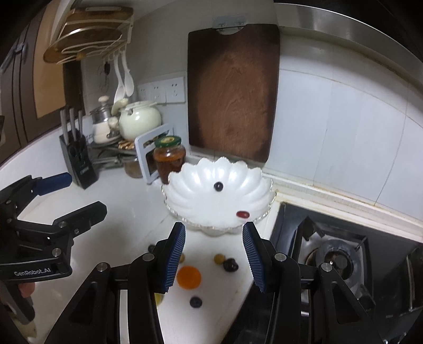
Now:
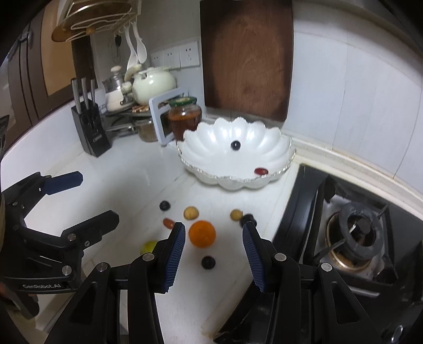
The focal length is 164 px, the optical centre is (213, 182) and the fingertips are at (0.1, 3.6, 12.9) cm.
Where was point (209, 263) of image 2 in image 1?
[196, 303]
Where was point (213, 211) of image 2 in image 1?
[197, 255]
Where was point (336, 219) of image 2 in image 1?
[314, 257]
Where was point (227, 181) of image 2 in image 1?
[210, 230]
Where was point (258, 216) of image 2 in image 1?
[239, 260]
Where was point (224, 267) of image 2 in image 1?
[210, 306]
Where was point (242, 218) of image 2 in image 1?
[225, 262]
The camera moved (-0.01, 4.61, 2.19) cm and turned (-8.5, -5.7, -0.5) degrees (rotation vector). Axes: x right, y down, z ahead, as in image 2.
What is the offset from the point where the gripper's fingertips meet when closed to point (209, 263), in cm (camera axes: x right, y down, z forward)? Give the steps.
In image 1: (196, 303)
Lens distortion: too large to triangulate
Depth ≈ 22.5 cm
Right of the camera ≈ -0.7 cm
Down from the camera ≈ 12.2 cm
Offset = (right, down, depth) − fingertips = (-0.7, 12.2, 22.5) − (0.1, 3.6, 12.9) = (-0.8, 8.6, 9.6) cm
Would closing now pinch that exact spot? no
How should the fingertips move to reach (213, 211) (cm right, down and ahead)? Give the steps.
In image 1: (197, 255)
Lens distortion: too large to triangulate
Depth ≈ 31.4 cm
Right of the camera = (x − centre x) × depth / focal length = (213 − 213) × 31.4 / 164 = 0.0 cm
Down from the camera = (y − centre y) × depth / focal length = (211 − 182) × 31.4 / 164 = 5.6 cm
Offset = (right, down, depth) − fingertips = (0.0, 5.6, 31.4) − (0.1, 3.6, 12.9) = (-0.1, 2.0, 18.5) cm
Would closing now pinch that exact spot? no
